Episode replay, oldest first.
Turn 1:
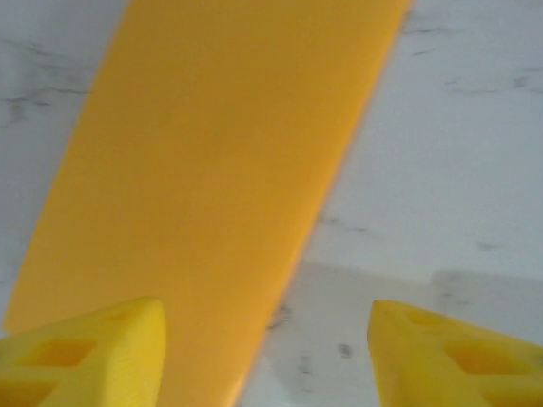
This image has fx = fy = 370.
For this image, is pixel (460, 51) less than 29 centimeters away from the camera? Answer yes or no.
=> Yes.
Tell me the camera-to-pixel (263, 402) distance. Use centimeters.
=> 13.4 centimeters.
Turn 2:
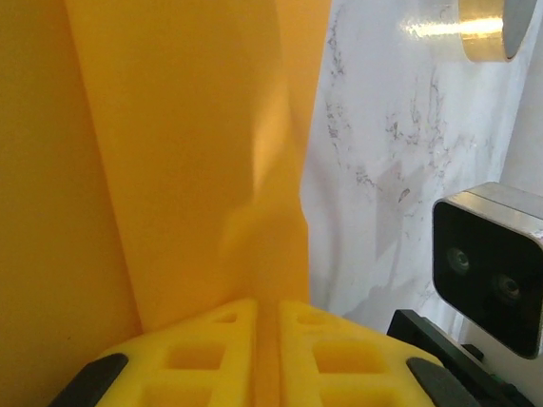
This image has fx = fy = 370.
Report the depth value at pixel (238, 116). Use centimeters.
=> 7.6 centimeters.
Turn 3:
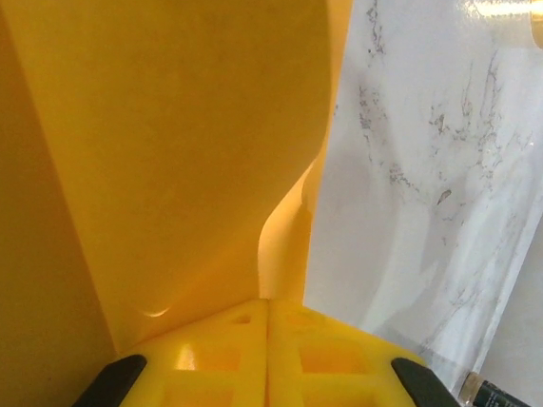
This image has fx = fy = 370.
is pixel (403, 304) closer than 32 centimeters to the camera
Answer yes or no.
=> Yes.
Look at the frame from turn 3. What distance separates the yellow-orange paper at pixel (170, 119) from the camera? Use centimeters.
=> 5.8 centimeters.
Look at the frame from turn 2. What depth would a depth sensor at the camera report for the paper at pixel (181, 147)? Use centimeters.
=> 6.7 centimeters.
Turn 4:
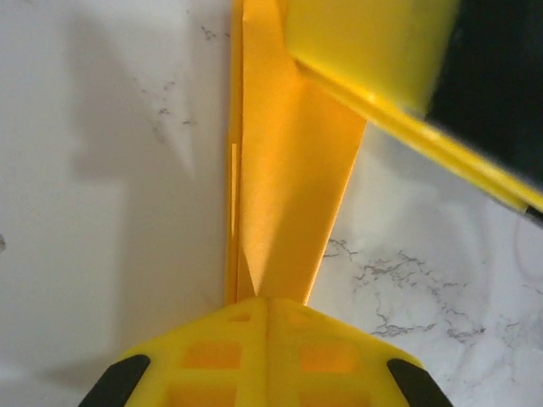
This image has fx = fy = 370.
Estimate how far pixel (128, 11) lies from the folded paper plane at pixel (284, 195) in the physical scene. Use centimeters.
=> 5.0 centimeters.
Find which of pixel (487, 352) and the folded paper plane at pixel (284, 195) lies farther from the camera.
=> Pixel (487, 352).
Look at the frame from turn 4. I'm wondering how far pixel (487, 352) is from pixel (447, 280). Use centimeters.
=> 5.4 centimeters.
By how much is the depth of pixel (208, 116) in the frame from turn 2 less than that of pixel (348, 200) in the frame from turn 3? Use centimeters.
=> 3.7 centimeters.
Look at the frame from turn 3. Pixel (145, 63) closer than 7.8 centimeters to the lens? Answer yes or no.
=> Yes.
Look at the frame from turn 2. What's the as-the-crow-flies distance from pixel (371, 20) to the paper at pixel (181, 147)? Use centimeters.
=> 8.9 centimeters.
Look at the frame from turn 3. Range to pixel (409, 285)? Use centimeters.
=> 17.3 centimeters.
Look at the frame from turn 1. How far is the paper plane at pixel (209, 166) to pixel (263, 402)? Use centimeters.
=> 8.7 centimeters.
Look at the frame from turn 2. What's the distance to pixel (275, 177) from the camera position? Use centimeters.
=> 8.8 centimeters.
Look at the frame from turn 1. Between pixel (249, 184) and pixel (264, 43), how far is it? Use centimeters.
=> 4.9 centimeters.
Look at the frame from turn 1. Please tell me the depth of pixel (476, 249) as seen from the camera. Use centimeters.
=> 11.7 centimeters.
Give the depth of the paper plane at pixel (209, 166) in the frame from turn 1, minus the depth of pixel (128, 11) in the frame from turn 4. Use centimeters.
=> 6.4 centimeters.
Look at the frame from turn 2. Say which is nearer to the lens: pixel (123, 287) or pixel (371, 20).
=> Pixel (123, 287).
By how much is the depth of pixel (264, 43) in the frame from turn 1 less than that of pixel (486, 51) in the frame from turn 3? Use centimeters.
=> 2.2 centimeters.
